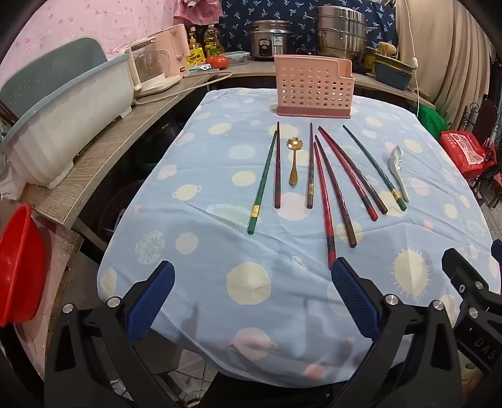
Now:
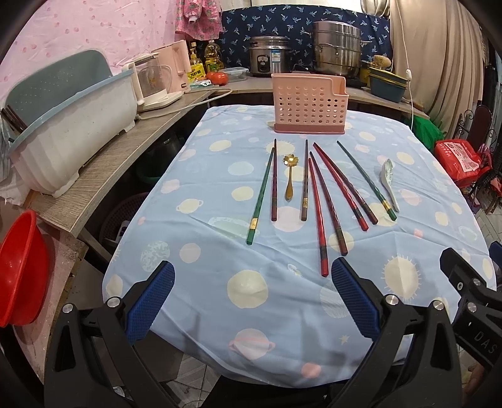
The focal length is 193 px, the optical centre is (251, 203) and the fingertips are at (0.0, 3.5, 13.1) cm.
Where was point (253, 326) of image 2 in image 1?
[254, 324]
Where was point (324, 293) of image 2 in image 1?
[330, 290]
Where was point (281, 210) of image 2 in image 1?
[285, 197]
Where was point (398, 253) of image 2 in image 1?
[408, 246]
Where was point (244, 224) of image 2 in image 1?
[246, 212]
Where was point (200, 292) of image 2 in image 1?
[198, 287]
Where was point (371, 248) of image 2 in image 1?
[381, 239]
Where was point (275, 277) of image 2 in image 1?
[278, 270]
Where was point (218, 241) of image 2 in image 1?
[217, 230]
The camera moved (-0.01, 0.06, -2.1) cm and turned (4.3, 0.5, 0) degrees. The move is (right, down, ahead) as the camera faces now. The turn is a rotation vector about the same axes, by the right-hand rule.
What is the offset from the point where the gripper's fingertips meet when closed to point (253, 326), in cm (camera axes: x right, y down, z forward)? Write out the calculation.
Match in image 1: (254, 324)
Lens distortion: large, but it has little effect on this depth
With the camera's turn undone = (254, 324) rotated by (-4.3, -0.5, 0) degrees = (252, 345)
Shift in y = 345 - 326 = 19 px
Pixels from centre = 345 - 203 = 142 px
Depth = (focal length * move down - pixels from centre * move ahead) / shift = (193 * 0.06 - 142 * (-2.1)) / 19 = (11.58 - (-298.2)) / 19 = 309.78 / 19 = 16.3 cm
Right of the camera ~ 0.2 cm
Down from the camera ~ 12.1 cm
From the fingertips = (right, down, depth) - fingertips = (0.2, 12.1, 16.3) - (0.0, 3.5, 13.1) = (0.2, 8.6, 3.2) cm
Between the fingers? no
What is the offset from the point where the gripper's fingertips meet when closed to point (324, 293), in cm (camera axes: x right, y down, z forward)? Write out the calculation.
Match in image 1: (330, 290)
Lens distortion: too large to triangulate
Depth by eye ~ 18.5 cm
Right of the camera ~ 8.0 cm
Down from the camera ~ 9.9 cm
From the fingertips = (right, down, depth) - fingertips = (8.0, 9.9, 18.5) - (0.0, 3.5, 13.1) = (8.0, 6.4, 5.4) cm
Between the fingers? no
